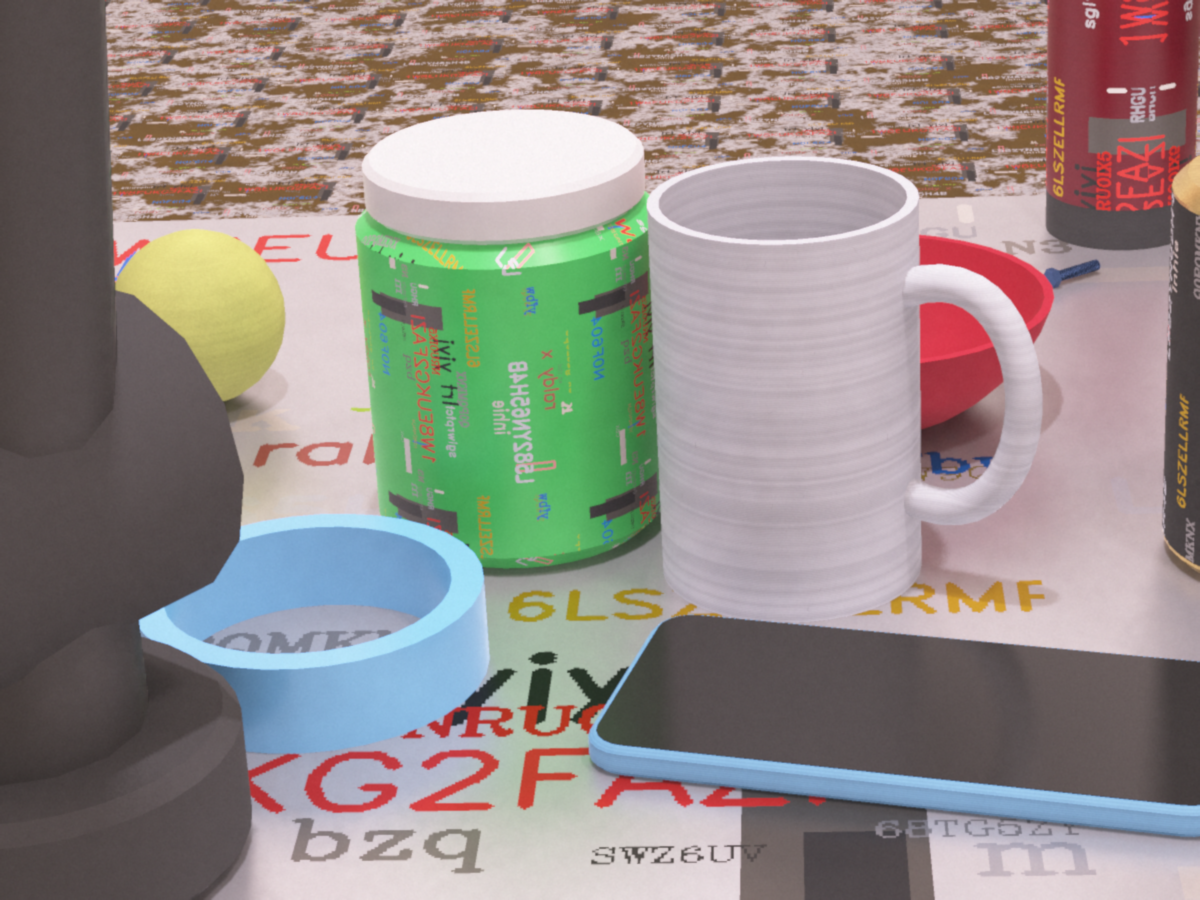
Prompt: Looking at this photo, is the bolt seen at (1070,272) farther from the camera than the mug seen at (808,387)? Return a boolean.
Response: true

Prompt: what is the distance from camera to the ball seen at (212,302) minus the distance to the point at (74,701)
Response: 10.4 inches

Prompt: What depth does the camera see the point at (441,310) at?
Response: 32.2 inches

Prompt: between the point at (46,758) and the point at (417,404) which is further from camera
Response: the point at (417,404)

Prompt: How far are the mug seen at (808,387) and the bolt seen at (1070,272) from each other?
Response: 11.0 inches

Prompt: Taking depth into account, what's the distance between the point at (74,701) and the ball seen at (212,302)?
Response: 11.2 inches

